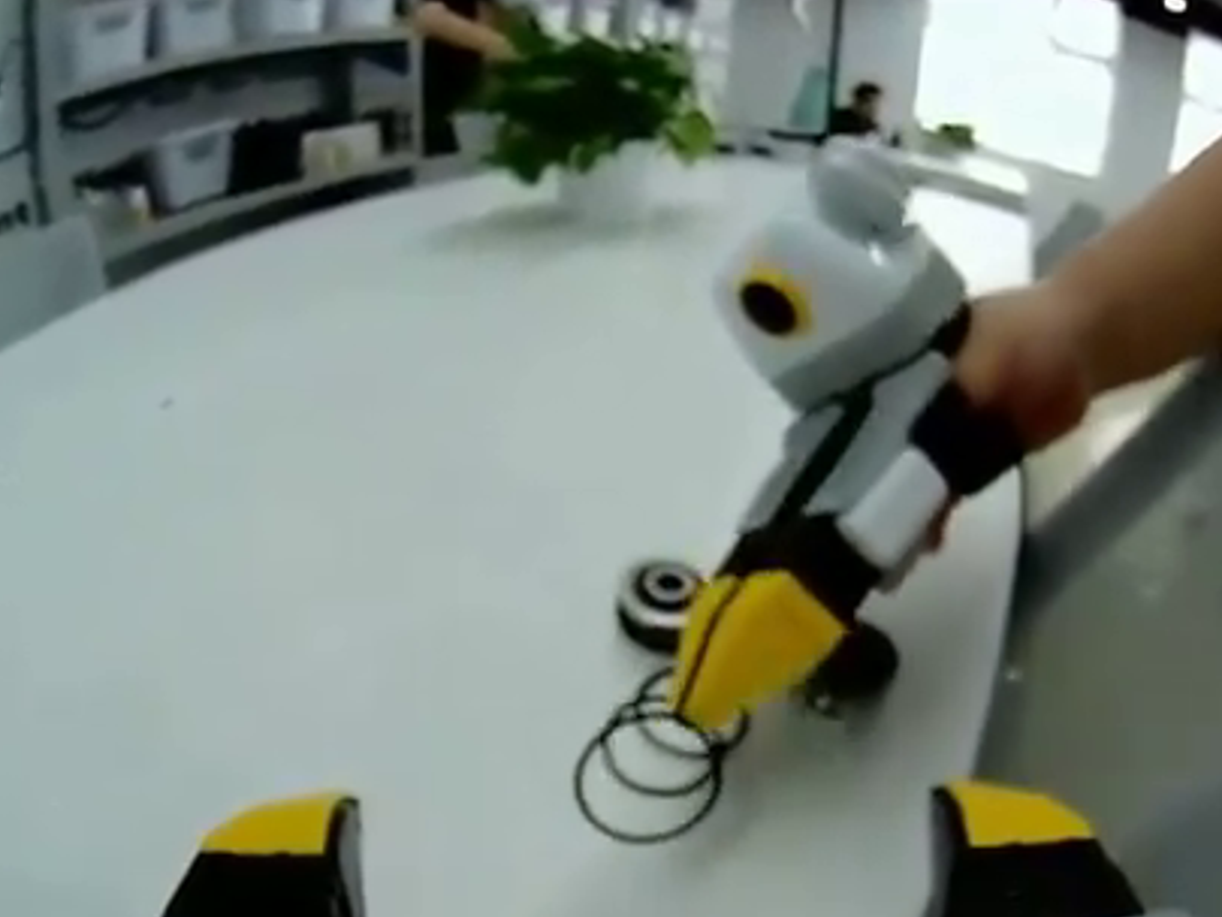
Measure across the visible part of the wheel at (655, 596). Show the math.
True size ≈ 3.8 cm
Opposite edges: (637, 643), (670, 561)
Apparent size = √((670 − 637)² + (643 − 561)²) = 88 px
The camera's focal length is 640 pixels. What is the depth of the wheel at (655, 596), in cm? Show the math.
Distance = focal length × true size ÷ apparent size = 640 × 3.8 ÷ 88 = 27.6 cm
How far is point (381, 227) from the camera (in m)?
0.89
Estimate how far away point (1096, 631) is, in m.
0.26
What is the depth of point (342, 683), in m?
0.24
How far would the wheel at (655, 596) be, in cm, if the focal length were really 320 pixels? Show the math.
Distance = focal length × true size ÷ apparent size = 320 × 3.8 ÷ 88 = 13.8 cm
